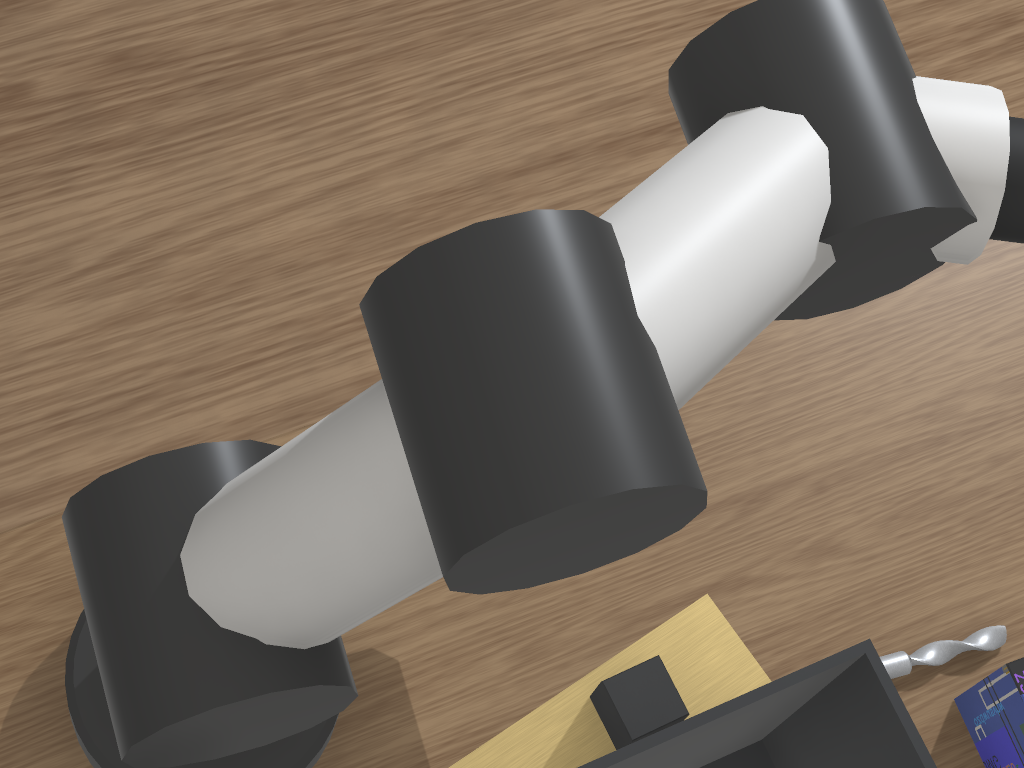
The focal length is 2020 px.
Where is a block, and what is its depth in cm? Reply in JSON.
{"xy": [638, 702], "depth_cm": 96.5}
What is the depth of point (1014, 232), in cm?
84.7
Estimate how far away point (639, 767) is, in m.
0.863
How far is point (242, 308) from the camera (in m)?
1.943
